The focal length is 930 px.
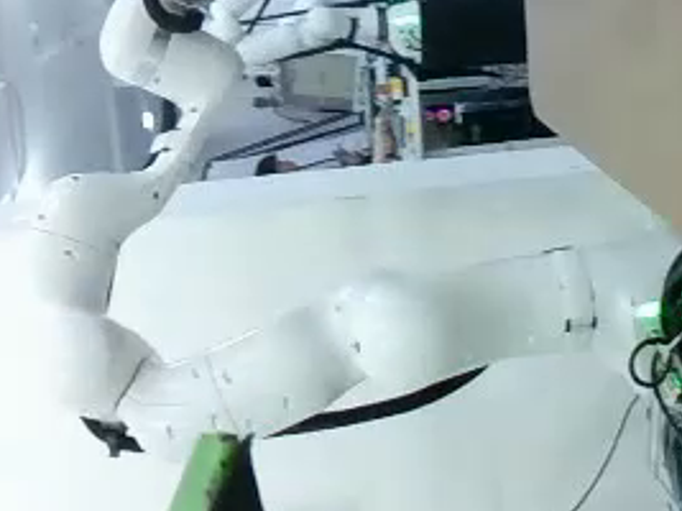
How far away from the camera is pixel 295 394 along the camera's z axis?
37.29 inches

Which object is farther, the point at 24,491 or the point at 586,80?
the point at 24,491

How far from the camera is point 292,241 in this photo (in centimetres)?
199.9

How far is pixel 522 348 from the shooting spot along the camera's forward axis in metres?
0.95

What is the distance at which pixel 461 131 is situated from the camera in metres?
3.54

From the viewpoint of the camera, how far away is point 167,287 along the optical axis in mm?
2009

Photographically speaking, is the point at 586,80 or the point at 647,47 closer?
the point at 647,47

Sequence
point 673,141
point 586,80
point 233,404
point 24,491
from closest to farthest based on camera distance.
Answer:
point 673,141
point 586,80
point 233,404
point 24,491

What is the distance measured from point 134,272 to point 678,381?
1.35 m

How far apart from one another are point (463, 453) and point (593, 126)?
4.905ft

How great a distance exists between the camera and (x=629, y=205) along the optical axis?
6.829ft

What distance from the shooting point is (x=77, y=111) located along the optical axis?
4.92 m

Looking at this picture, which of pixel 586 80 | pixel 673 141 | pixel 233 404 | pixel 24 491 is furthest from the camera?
pixel 24 491

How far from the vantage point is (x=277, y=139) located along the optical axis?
5482 mm

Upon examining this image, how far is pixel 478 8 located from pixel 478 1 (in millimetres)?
27

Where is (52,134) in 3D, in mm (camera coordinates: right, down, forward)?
(-1480, -585, 4499)

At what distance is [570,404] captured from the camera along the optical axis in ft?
7.28

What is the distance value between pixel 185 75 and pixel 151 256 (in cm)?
94.9

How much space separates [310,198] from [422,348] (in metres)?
1.10

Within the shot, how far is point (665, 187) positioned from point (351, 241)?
4.362ft

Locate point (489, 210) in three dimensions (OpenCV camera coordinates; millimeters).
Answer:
(327, -98, 2018)

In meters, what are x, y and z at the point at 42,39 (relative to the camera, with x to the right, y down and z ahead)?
(-1.556, -1.060, 4.458)

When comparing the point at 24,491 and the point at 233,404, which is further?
the point at 24,491
